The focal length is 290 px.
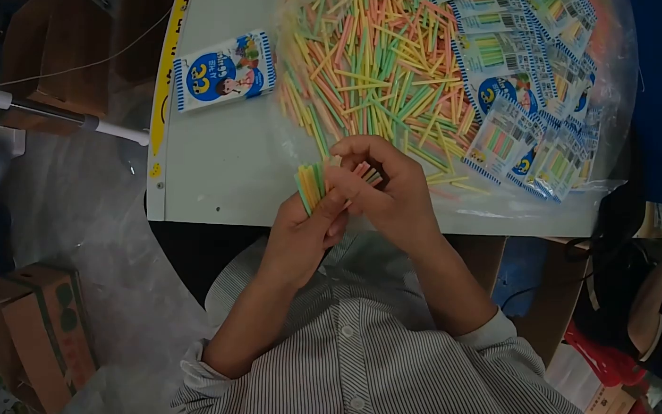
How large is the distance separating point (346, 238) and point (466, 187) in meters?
0.227

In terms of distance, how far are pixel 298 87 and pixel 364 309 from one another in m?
0.245

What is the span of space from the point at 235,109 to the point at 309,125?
0.268ft

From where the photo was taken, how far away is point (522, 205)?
1.055ft

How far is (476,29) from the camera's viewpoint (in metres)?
0.272

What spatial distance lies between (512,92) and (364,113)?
192 mm

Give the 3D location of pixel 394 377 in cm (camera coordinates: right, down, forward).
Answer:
(6.0, 15.4, 22.7)

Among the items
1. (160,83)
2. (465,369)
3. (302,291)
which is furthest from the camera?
(302,291)

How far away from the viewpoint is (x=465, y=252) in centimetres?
47.2

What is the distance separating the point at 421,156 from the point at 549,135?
7.88 inches

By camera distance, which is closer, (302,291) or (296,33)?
(296,33)

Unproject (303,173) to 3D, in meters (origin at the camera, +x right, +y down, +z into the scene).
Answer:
(-0.021, -0.026, 0.228)

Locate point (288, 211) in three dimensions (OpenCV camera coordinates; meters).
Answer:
(-0.036, 0.004, 0.242)

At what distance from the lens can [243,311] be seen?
251 mm

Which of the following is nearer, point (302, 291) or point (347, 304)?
point (347, 304)

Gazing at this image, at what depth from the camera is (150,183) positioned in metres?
0.282

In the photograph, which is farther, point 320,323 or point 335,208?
point 320,323

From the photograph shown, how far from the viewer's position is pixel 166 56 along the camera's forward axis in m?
0.268

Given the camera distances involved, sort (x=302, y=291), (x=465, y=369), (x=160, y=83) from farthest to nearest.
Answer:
1. (x=302, y=291)
2. (x=160, y=83)
3. (x=465, y=369)

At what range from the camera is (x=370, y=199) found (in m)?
0.215

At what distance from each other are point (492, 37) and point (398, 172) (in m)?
0.237

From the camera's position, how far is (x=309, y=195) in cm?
24.0

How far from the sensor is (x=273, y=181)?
30.0 cm
